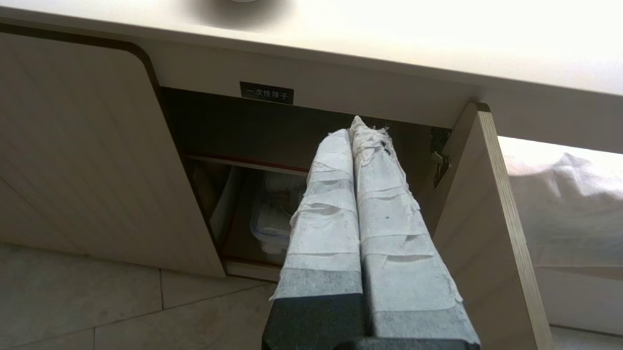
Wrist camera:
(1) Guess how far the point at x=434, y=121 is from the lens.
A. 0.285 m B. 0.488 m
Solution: B. 0.488 m
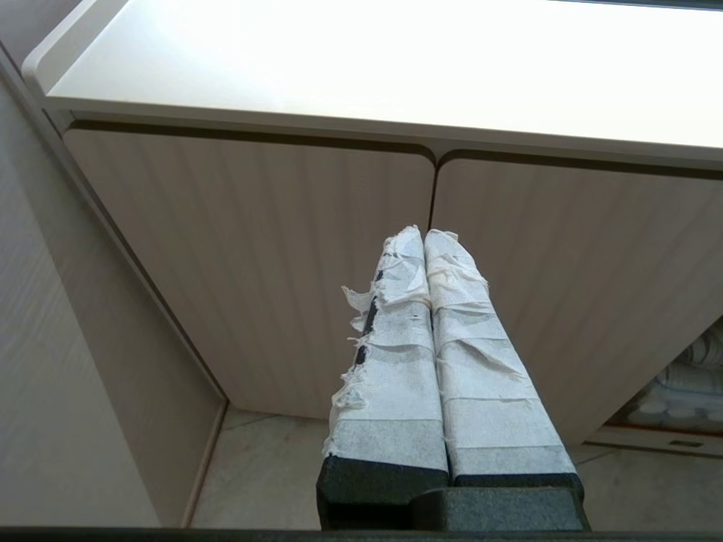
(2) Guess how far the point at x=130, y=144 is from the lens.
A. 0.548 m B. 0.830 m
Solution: A. 0.548 m
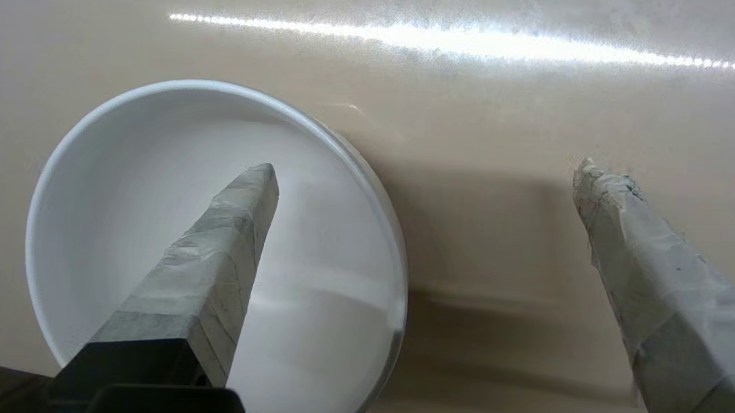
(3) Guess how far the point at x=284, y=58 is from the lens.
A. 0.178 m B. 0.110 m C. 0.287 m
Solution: A. 0.178 m
